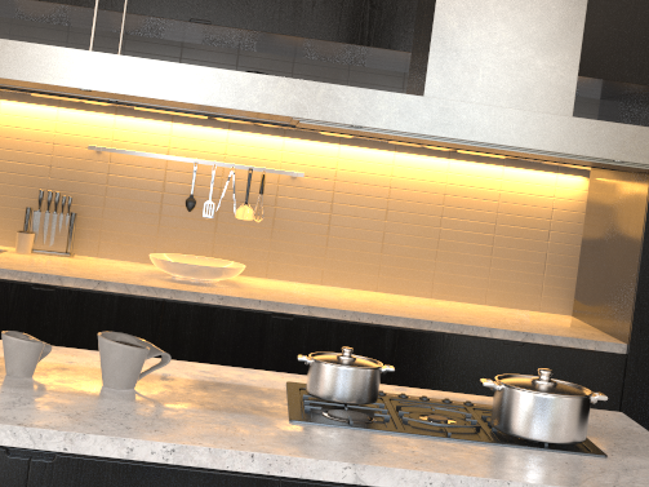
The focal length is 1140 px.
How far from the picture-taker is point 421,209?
6.32 m

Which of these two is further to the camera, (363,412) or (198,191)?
(198,191)

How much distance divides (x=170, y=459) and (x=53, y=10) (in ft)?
11.4

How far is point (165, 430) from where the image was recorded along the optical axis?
8.68 feet

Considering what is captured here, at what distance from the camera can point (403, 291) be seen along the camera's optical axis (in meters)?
6.35

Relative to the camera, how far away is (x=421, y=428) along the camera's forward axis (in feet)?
9.87

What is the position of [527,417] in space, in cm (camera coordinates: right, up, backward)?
(52, -44, -294)

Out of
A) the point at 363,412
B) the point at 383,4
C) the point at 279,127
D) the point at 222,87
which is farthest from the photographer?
the point at 279,127

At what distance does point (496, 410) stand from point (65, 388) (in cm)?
111

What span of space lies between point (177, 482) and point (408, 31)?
3160 millimetres

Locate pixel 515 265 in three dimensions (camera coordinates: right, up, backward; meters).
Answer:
(1.06, -0.12, -6.37)

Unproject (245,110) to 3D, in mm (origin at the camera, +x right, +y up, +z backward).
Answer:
(-187, 316, -2713)

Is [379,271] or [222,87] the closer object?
[222,87]

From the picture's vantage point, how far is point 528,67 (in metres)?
2.81

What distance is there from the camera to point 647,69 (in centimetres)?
531

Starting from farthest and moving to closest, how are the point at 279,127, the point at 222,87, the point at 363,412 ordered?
the point at 279,127 > the point at 363,412 > the point at 222,87

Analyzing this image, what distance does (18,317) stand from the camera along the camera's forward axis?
5245 millimetres

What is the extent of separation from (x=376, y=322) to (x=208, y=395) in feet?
7.67

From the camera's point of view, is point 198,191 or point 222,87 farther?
point 198,191

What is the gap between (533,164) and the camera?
6.34 m

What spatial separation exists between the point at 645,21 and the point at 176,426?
3.51m

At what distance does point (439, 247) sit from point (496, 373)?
44.9 inches

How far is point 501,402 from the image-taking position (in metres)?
3.00
